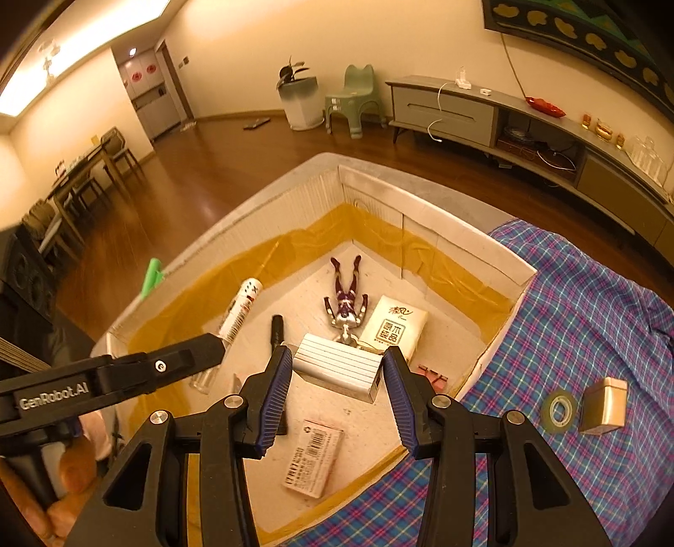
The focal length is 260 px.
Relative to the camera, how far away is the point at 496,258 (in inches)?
6.58

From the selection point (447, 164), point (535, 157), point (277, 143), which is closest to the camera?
point (535, 157)

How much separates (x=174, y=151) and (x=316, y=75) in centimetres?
220.7

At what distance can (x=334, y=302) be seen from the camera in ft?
0.984

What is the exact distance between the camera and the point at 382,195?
23.2 centimetres

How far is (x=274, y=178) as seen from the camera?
4.832ft

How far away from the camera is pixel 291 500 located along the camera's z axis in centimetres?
17.5

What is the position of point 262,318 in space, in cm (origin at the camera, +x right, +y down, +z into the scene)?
(-8.9, 4.0, 30.5)

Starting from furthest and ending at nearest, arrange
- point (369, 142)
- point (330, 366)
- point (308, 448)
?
1. point (369, 142)
2. point (308, 448)
3. point (330, 366)

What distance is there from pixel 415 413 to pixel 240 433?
5.5cm

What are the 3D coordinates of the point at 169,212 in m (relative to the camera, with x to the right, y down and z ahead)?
(-1.204, -0.529, 1.546)

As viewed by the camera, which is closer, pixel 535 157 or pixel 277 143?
pixel 535 157

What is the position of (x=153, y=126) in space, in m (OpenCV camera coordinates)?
(-3.451, -3.006, 3.311)

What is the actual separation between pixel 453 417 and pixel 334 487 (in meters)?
0.183

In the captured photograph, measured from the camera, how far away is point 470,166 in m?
1.239

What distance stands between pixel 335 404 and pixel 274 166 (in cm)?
168.0

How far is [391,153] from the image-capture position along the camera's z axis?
1.431 metres

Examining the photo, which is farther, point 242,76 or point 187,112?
point 187,112

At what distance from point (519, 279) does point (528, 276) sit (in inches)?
0.39

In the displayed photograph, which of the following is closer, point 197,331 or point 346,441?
point 346,441

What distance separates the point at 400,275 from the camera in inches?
11.71

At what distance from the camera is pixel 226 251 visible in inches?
9.26

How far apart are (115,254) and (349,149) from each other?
1875mm
